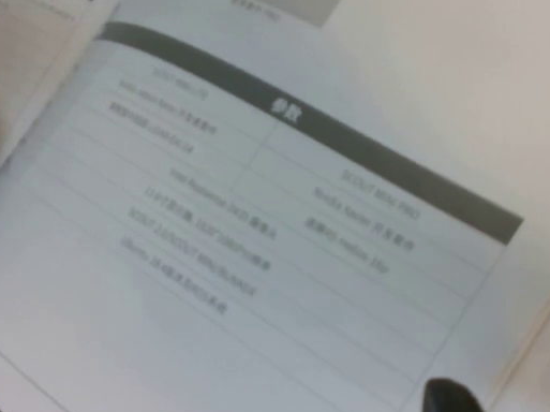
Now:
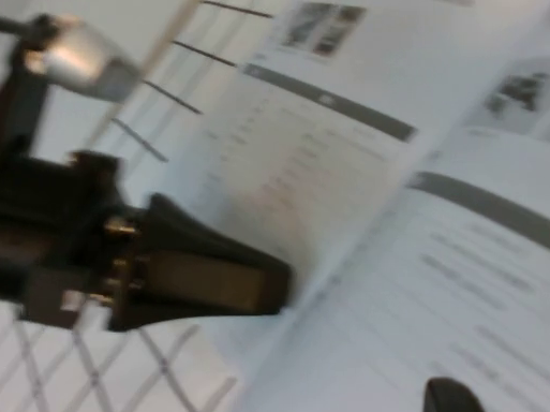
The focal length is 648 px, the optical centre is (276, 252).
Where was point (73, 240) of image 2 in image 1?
moved
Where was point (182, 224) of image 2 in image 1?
moved
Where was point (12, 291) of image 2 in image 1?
moved
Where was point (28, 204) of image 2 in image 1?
moved
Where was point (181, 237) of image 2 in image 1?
moved
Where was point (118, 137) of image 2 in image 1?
out of view
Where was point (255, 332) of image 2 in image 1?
out of view
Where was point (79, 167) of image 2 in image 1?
moved
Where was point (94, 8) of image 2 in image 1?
out of view
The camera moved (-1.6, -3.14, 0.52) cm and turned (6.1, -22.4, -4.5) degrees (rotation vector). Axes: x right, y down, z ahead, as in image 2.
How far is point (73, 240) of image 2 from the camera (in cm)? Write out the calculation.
In image 1: it moved, so can't triangulate
Depth by eye ≈ 24.7 cm
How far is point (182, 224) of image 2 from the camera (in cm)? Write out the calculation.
In image 1: it moved, so can't triangulate
Depth by eye ≈ 27.0 cm
